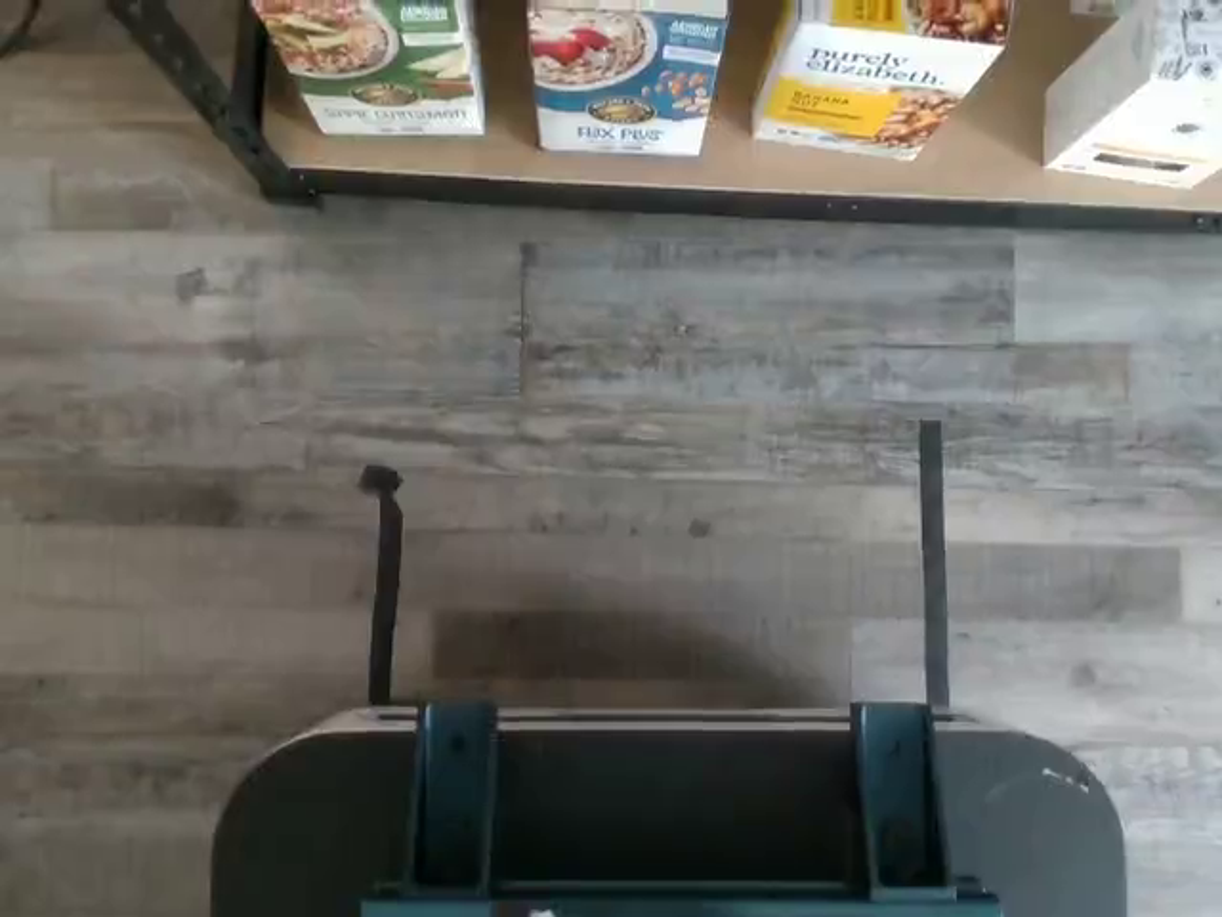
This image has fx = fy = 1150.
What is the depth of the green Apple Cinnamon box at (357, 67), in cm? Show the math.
Physical size ≈ 12.9 cm
Edge pixels: (287, 67), (478, 67)
Size in pixels = 478 - 287 = 191 px
Depth = focal length * physical size / size in pixels = 1150 * 12.9 / 191 = 77.7 cm
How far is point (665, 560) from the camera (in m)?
0.97
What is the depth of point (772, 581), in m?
0.97
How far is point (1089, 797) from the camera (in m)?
0.65
